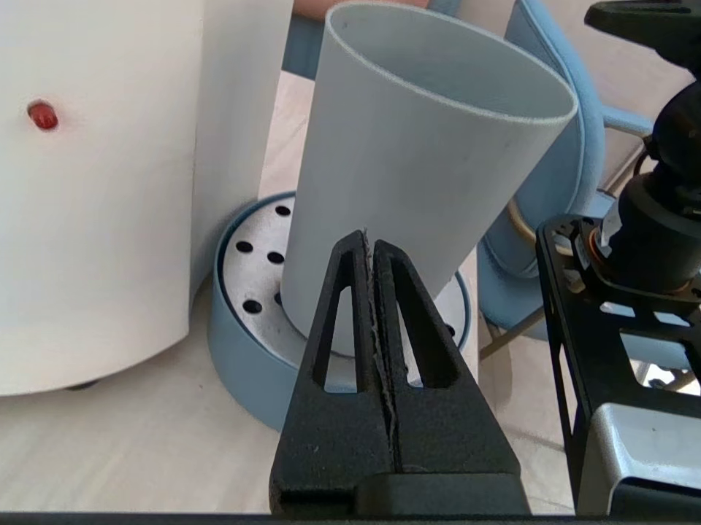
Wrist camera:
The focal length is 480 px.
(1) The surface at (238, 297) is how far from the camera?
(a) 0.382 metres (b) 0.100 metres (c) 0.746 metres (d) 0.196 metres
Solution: d
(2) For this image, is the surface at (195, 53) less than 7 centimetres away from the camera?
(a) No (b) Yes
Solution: a
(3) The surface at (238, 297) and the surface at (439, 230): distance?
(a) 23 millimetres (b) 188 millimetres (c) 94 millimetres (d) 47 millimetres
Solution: c
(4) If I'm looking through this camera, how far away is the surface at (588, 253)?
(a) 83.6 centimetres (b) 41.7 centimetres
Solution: b
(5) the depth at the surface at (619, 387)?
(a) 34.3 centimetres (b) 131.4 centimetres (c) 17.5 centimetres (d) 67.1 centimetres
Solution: a
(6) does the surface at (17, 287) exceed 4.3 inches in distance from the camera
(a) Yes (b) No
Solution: a
